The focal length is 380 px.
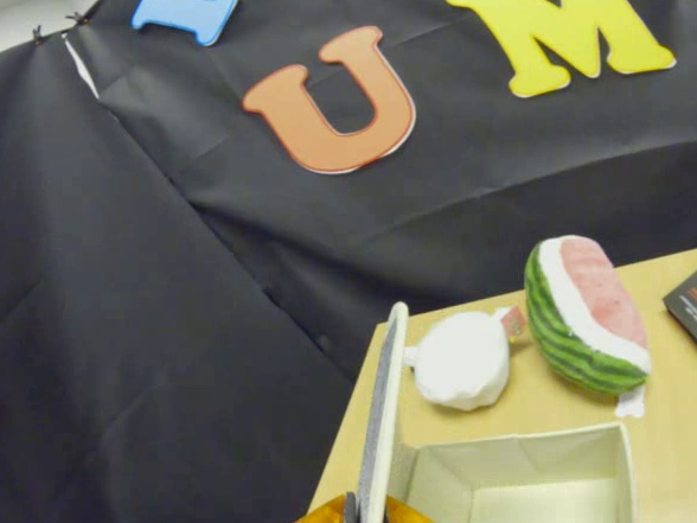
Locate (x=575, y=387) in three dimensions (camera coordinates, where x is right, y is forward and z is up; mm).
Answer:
(316, 435, -189)

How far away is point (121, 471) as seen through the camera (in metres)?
0.57

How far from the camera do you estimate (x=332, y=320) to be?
3.257 ft

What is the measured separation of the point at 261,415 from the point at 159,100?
93.0 cm

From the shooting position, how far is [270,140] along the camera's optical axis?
2.536 ft

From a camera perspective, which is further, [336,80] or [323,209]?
[323,209]

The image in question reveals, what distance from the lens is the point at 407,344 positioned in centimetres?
74.1

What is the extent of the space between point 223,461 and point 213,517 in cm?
17.3

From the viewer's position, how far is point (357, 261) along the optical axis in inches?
33.82

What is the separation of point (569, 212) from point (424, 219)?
0.29m

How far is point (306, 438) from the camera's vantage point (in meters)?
0.93

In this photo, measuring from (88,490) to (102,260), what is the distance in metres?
0.56

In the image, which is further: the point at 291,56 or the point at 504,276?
the point at 504,276

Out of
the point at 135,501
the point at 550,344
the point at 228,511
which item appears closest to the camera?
the point at 550,344

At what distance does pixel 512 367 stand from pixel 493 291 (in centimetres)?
29.9

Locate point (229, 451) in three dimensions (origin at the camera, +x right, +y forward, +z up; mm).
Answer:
(-295, 767, -498)

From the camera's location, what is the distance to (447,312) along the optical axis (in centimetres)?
77.9

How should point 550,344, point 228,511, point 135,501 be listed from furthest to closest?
point 228,511
point 135,501
point 550,344

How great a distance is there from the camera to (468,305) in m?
0.77

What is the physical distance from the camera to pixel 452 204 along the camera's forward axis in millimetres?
732

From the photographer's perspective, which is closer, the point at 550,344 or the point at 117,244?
the point at 550,344

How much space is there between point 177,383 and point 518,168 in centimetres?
85.9

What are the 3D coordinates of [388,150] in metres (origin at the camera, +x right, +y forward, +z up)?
(0.072, 0.716, 0.252)
